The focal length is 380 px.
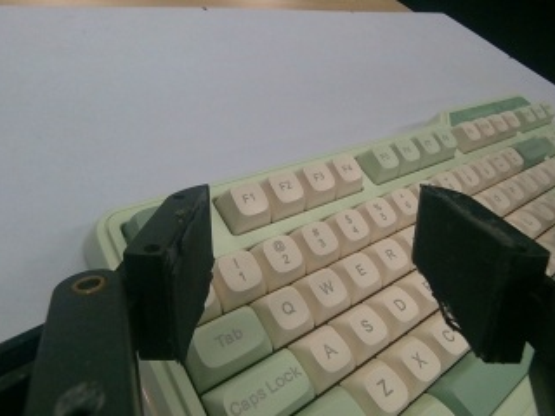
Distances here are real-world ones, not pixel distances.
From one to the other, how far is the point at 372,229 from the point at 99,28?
0.26 metres

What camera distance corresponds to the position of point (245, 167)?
0.732ft

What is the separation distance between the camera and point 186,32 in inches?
12.41

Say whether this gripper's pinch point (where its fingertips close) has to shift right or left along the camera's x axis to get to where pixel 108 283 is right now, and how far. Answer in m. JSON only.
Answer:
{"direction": "left", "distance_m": 0.040}

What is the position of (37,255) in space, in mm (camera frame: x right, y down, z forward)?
(-98, 20, 153)

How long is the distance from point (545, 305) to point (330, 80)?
0.945ft

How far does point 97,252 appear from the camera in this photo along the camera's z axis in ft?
0.45

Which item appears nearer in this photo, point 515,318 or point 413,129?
point 515,318

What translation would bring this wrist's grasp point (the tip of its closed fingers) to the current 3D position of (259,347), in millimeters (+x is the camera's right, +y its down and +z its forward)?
(-15, 42, 8)

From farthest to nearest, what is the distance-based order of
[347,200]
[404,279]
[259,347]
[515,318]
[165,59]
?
[165,59] > [347,200] > [404,279] > [259,347] > [515,318]

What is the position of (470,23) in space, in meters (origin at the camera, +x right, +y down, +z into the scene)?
(0.325, -0.311, 0.630)

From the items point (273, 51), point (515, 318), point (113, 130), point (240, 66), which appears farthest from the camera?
point (273, 51)

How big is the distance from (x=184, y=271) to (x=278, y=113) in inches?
8.26

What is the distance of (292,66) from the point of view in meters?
0.32

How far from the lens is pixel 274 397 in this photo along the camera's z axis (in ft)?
0.36

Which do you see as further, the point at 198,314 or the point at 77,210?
the point at 77,210

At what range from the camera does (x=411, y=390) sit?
0.412 feet

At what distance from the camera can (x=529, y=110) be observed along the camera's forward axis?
0.30 meters

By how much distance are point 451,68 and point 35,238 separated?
0.43 m

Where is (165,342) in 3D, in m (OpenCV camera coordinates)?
(-0.021, 0.026, 0.072)

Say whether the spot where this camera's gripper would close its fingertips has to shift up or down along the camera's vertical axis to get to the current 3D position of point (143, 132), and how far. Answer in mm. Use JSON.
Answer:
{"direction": "up", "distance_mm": 46}

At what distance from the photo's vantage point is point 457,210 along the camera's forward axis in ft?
0.28

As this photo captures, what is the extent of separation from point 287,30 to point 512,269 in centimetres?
35.8

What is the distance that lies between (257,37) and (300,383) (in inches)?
12.30

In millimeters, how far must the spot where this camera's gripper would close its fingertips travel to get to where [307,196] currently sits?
58

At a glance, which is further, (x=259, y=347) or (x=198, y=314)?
(x=259, y=347)

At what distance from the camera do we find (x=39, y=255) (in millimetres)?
153
